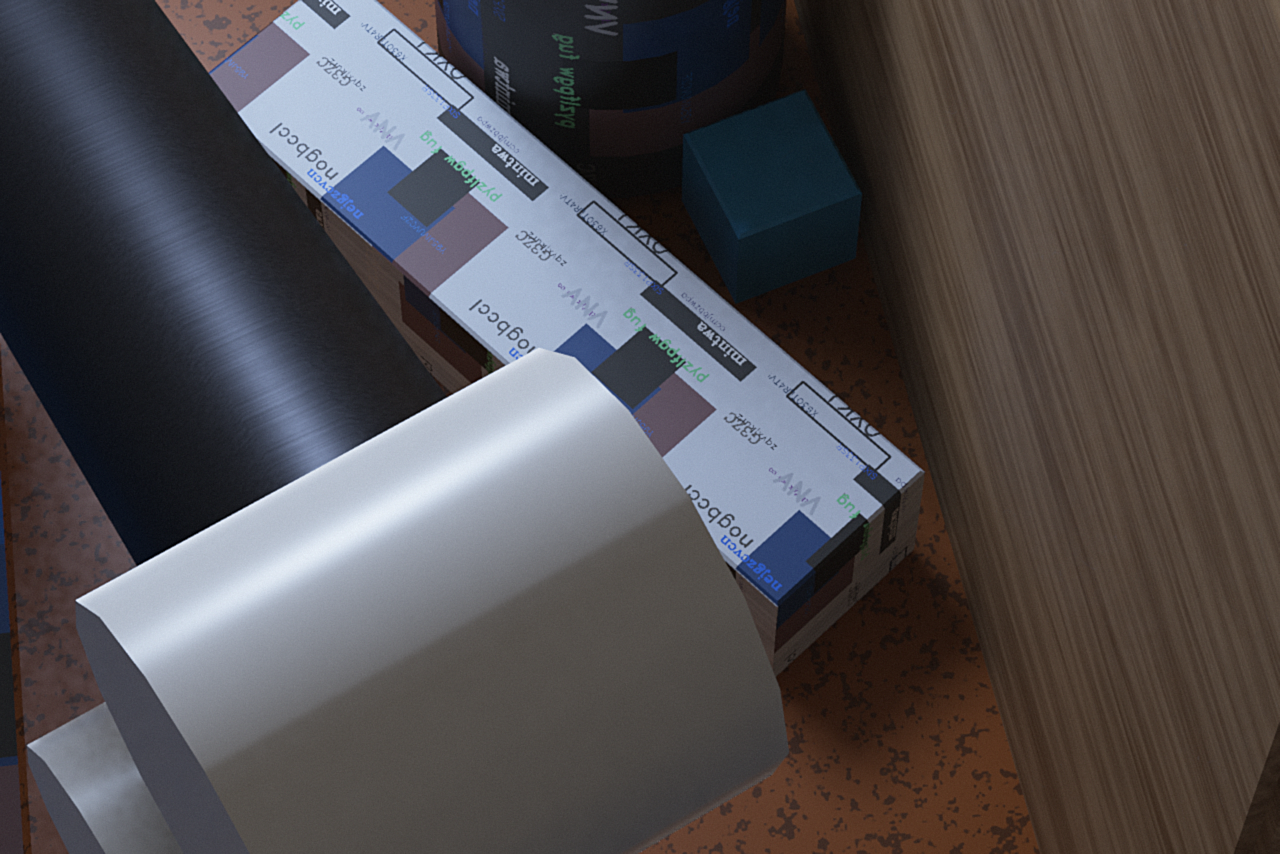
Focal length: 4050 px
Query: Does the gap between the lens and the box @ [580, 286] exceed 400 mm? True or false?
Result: true
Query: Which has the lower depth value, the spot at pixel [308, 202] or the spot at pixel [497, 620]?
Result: the spot at pixel [497, 620]
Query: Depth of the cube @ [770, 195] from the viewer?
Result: 916 mm
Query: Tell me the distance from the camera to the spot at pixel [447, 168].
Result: 909 mm
